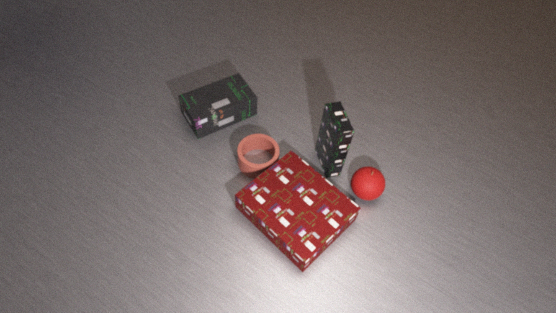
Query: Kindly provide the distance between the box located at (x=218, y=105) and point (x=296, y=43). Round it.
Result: 0.38 m
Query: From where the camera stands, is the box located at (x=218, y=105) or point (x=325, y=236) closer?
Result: Point (x=325, y=236)
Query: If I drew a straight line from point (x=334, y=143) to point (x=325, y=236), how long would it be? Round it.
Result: 0.19 m
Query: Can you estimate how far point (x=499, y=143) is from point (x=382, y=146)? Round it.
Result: 0.30 m
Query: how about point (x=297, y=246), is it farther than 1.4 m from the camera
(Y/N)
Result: N
